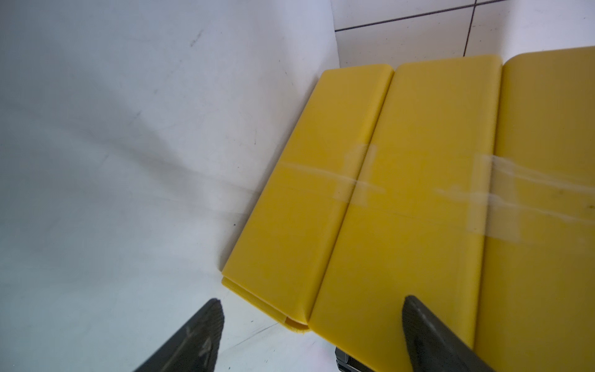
The approach-axis offset between the TCP and the yellow plastic drawer @ x=275, y=266 is 38 mm.
The left-right offset of the yellow plastic drawer @ x=275, y=266 with respect to the end effector is 20 mm left.
